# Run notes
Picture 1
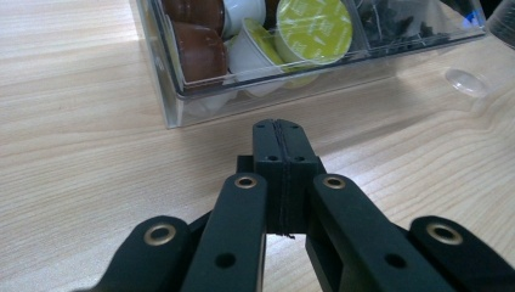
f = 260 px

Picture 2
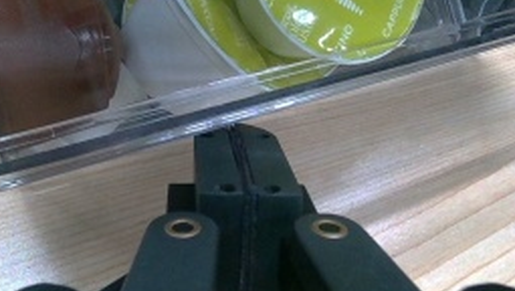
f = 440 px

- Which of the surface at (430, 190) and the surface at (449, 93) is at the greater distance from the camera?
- That's the surface at (449, 93).
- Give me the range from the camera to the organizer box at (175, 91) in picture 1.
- It's 134 millimetres away.
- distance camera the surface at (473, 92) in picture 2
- Looks like 247 millimetres.
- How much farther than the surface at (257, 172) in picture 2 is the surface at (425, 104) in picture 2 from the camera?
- Looks like 135 millimetres.
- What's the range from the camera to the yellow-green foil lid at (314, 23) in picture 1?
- It's about 164 millimetres away.
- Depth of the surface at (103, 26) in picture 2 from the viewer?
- 99 millimetres.
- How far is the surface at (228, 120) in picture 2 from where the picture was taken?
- 99 millimetres, roughly.
